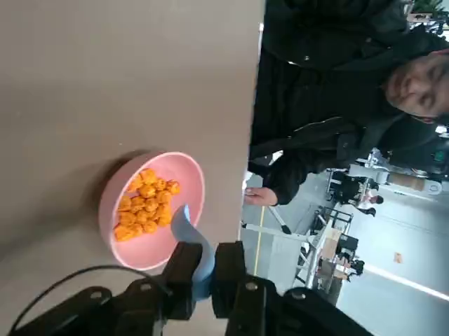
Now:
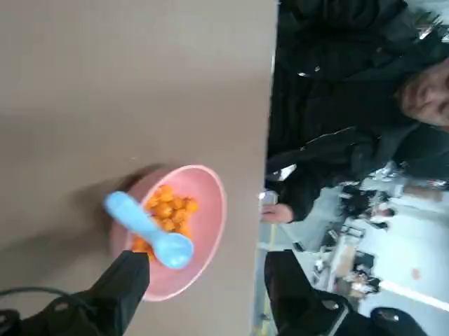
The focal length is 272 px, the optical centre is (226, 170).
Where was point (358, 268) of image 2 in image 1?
[342, 251]
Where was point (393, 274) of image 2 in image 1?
[377, 257]
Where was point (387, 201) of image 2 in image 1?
[377, 187]
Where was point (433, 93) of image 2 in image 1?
[416, 84]
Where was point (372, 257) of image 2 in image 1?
[356, 240]
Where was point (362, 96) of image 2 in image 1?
[349, 86]
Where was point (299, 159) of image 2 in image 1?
[286, 146]
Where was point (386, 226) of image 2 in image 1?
[374, 212]
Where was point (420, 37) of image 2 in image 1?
[410, 28]
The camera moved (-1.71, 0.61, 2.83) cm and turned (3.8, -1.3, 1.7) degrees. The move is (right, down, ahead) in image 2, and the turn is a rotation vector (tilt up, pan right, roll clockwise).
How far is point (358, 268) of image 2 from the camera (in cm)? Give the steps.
Match in image 1: (342, 251)
Lens distortion: small
Corrected for the turn = (342, 251) rotated by (-3.8, 1.3, -1.7) degrees = (355, 268)
Disparity in x = 355 - 358 = -3 px, too small to triangulate
Estimated depth ≈ 222.2 cm
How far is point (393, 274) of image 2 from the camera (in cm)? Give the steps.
Match in image 1: (377, 257)
Lens distortion: small
Corrected for the turn = (377, 257) rotated by (-3.8, 1.3, -1.7) degrees = (392, 274)
Disparity in x = 392 - 393 = -1 px, too small to triangulate
Estimated depth ≈ 572.6 cm
